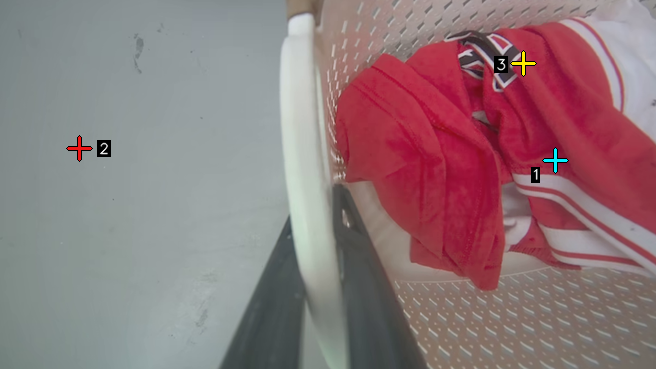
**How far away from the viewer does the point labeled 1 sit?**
It's 16.7 cm away.

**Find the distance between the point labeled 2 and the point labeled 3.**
Roughly 41.0 cm in a straight line.

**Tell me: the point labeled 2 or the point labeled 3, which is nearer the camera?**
Should be the point labeled 3.

